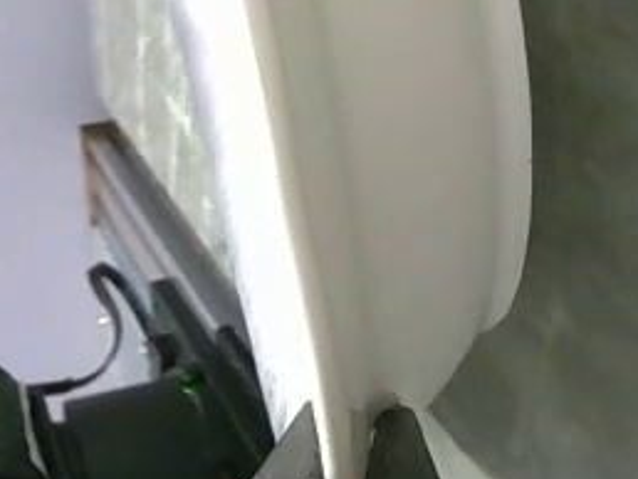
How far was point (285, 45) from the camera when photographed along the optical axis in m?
0.111

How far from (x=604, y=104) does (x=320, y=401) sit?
0.076m

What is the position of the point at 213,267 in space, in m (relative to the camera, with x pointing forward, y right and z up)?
(0.438, -0.046, -0.013)

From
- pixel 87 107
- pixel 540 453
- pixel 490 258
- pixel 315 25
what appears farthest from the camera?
pixel 87 107

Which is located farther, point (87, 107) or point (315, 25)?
point (87, 107)

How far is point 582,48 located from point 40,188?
1.788ft

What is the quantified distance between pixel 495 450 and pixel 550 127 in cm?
7.8

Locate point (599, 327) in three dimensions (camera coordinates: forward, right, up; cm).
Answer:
(17.1, 5.0, -1.6)

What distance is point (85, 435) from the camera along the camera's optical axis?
1.292 feet

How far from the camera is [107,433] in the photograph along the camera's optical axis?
1.295ft

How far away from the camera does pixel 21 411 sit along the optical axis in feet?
1.276

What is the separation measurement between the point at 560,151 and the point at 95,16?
450 millimetres

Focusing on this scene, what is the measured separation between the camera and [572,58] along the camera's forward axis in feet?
0.546

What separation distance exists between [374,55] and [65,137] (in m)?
0.561

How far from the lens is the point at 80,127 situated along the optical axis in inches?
25.75

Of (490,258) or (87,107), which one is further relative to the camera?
(87,107)

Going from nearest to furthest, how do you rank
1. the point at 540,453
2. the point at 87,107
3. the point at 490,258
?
1. the point at 490,258
2. the point at 540,453
3. the point at 87,107

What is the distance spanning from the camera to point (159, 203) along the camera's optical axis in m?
0.516

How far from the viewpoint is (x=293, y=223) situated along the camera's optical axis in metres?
0.113

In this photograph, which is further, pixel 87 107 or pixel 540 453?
pixel 87 107

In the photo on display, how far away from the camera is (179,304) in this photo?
1.552ft

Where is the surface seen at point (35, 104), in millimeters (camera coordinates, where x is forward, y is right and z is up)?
(635, -178, 84)

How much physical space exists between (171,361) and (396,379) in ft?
1.168
